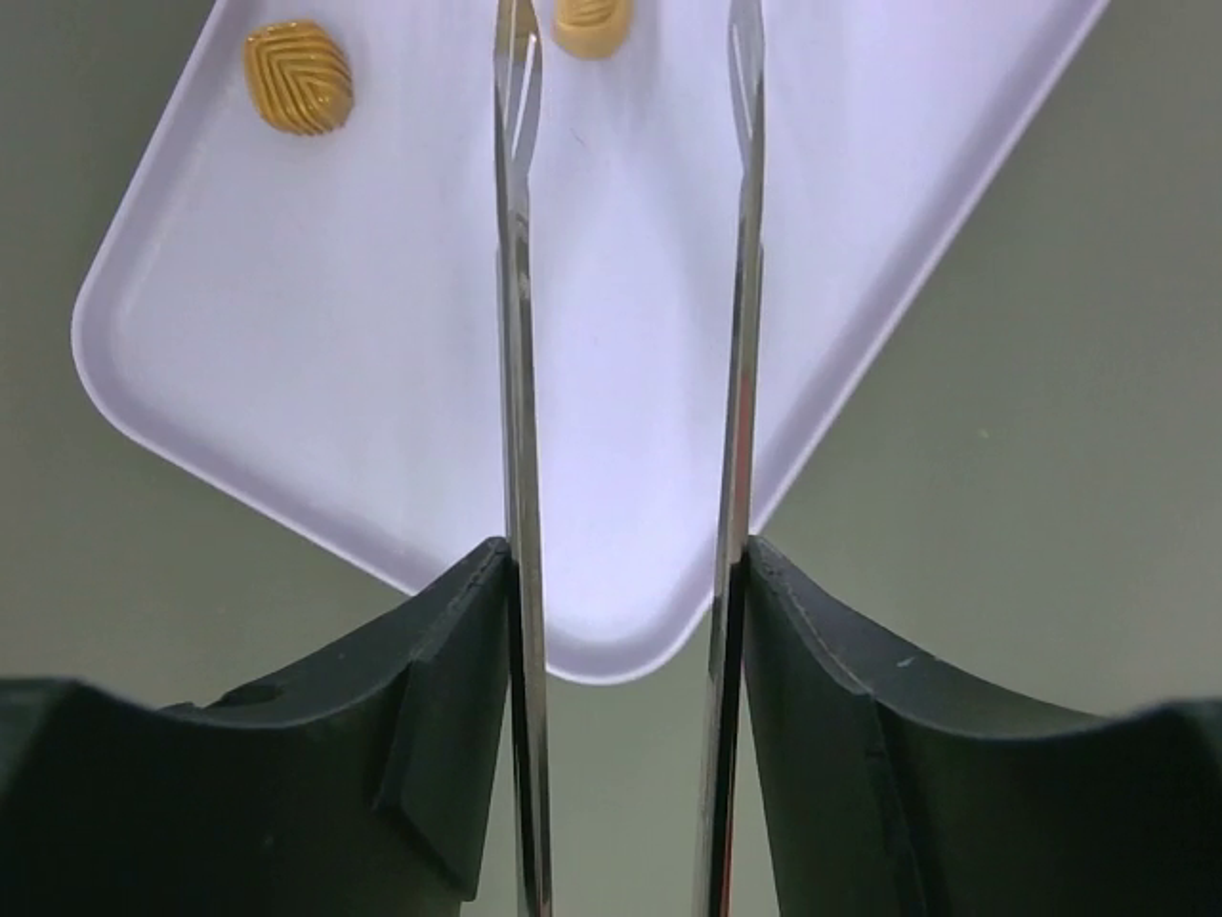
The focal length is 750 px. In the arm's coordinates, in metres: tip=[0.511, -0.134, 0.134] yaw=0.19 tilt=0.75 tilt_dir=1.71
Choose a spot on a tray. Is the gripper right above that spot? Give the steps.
Tray: pixel (342, 419)
Going straight down, the gripper lands at: (615, 479)
Offset right in the picture ≈ -0.090 m
Offset up in the picture ≈ 0.021 m
Picture right, in the arm's axes = (cos(yaw), sin(yaw)) = (cos(0.19), sin(0.19)) = (0.982, 0.189)
Picture up, in the arm's axes = (-sin(yaw), cos(yaw)) = (-0.189, 0.982)
Move = offset right × picture right + offset up × picture up = -0.090 × (0.982, 0.189) + 0.021 × (-0.189, 0.982) = (-0.092, 0.004) m
New position = tip + move = (0.511, -0.134) + (-0.092, 0.004) = (0.419, -0.130) m
Length of the move = √((-0.092)² + 0.004²) = 0.092 m
Lined up (within 0.02 m)? 0.092 ≥ 0.02, so no
